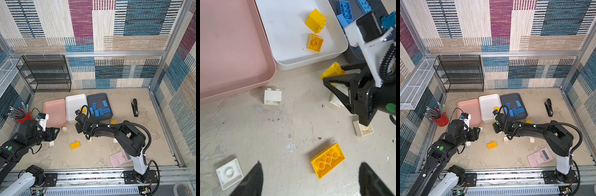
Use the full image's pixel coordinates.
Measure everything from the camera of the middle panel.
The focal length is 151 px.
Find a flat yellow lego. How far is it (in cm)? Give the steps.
Position in the image: (327, 161)
Endpoints: (314, 170), (341, 149)
Size in pixels = sqrt((341 - 314)**2 + (170 - 149)**2) = 34 px
Real size ~ 6.4 cm
Distance from the camera = focal length * real size / size in pixels = 151 * 6.4 / 34 = 28.4 cm
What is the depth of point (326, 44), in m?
0.39
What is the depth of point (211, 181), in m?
0.24
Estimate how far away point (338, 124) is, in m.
0.34
